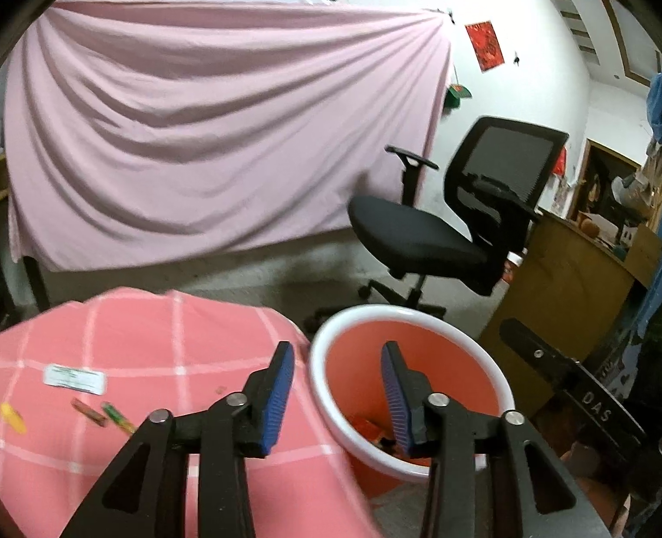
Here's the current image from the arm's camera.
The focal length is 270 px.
Q: distance between pixel (301, 389) and pixel (226, 391) (mm)? A rough figure will do. Number only. -> 70
From where this photo was taken, how far away is pixel (226, 391) (mm)? A rough figure will do. Number only. -> 205
So is pixel (548, 221) further from the camera than 1600 mm, would you say? Answer yes or no. -> no
